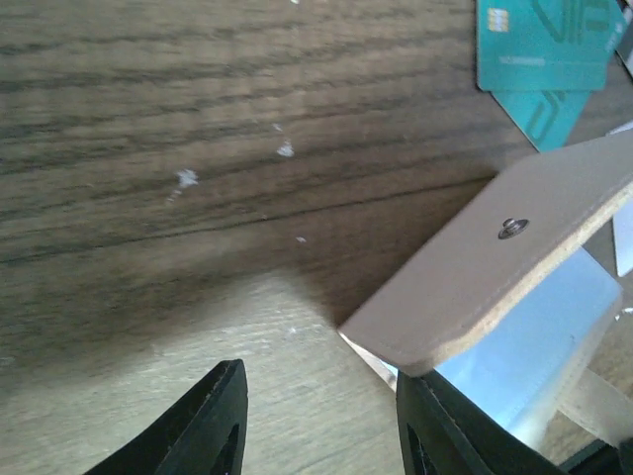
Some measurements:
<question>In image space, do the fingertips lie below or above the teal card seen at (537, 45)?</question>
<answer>below</answer>
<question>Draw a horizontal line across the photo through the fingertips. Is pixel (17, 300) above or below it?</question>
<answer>above</answer>
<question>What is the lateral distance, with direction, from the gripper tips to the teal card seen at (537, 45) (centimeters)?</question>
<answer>right by 9.6 cm</answer>
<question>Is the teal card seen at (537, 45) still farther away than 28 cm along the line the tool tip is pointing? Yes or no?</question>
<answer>no</answer>
